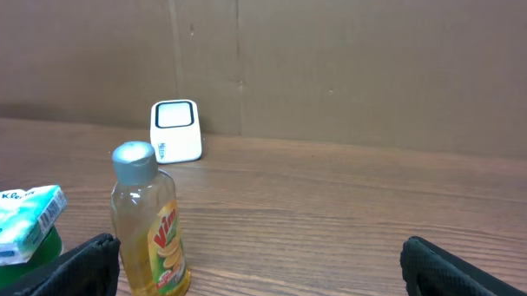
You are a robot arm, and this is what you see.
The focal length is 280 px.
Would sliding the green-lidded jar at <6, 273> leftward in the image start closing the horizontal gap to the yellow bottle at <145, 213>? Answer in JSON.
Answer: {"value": "no"}
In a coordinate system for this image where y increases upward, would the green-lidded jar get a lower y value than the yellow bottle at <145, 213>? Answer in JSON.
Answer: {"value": "yes"}
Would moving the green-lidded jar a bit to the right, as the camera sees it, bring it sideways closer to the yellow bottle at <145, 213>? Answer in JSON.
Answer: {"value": "yes"}
